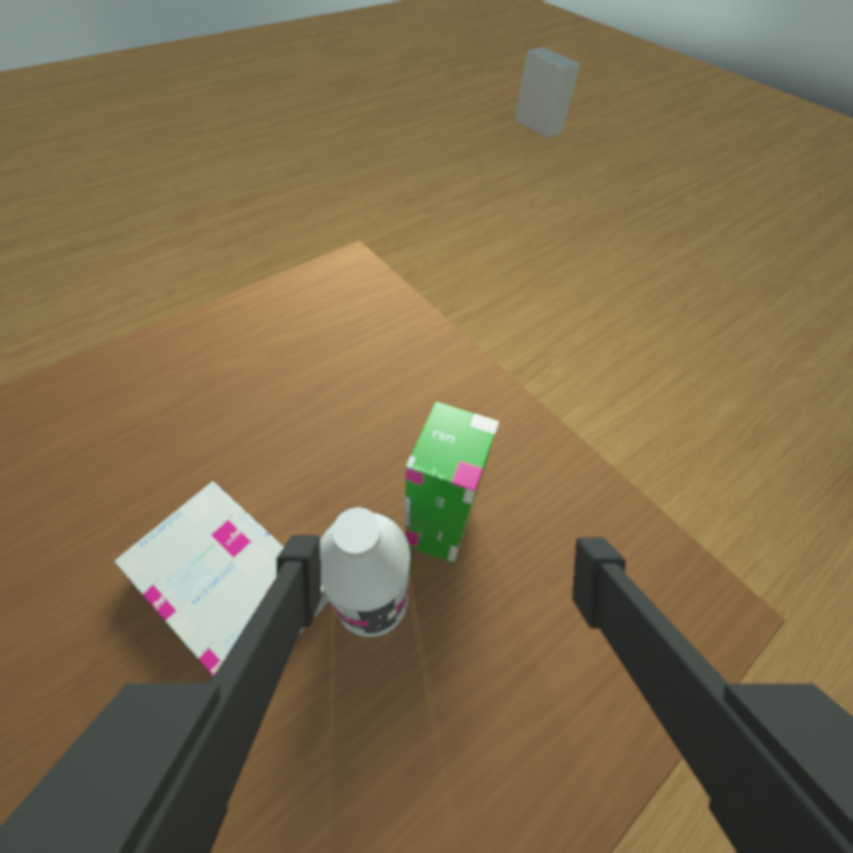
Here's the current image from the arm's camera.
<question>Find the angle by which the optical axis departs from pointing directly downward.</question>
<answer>34°</answer>
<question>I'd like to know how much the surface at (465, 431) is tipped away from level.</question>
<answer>0°</answer>
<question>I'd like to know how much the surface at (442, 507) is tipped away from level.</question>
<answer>90°</answer>
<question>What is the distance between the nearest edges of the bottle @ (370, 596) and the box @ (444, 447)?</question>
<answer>26 mm</answer>
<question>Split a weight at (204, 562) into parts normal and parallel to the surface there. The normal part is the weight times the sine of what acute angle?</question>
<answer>90°</answer>
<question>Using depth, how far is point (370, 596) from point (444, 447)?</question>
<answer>117 mm</answer>
